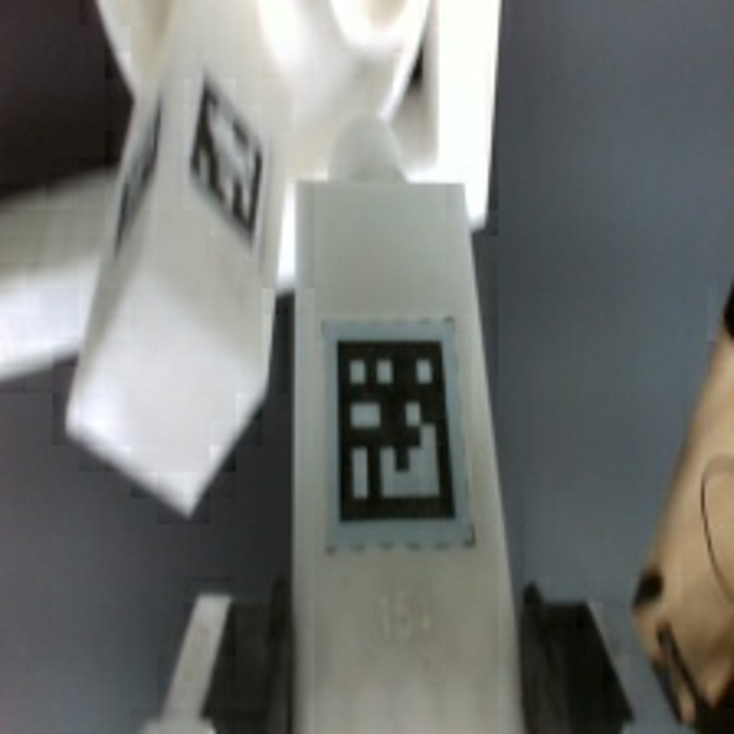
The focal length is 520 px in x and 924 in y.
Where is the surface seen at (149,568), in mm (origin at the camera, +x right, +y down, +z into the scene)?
(-133, 69, 309)

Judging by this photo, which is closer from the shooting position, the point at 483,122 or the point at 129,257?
the point at 129,257

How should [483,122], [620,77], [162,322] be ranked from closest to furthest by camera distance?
1. [162,322]
2. [483,122]
3. [620,77]

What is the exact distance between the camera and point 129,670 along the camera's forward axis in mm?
351

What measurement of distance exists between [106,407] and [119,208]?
3.6 cm

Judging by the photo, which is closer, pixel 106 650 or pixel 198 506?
pixel 198 506

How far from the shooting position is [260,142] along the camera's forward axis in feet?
0.50

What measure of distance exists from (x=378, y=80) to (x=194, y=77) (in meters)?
0.07

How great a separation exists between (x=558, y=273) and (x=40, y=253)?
0.23 meters

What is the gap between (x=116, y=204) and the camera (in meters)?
0.15

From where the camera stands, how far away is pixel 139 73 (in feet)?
0.52

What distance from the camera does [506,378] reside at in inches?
11.49

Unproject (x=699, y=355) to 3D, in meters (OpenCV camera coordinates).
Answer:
(0.195, -0.002, 0.309)

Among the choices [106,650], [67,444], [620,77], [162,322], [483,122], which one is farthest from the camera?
[106,650]

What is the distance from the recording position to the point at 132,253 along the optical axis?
0.12 meters

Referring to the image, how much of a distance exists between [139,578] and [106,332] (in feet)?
0.72

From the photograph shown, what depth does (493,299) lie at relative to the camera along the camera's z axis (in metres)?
0.27

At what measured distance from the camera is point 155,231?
0.12 meters

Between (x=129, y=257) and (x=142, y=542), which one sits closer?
(x=129, y=257)

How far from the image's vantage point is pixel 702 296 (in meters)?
0.29

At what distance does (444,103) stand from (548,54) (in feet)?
0.20

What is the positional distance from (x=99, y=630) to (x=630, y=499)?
357 mm

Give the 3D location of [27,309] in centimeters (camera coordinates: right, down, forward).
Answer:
(-12.6, -1.1, 18.9)
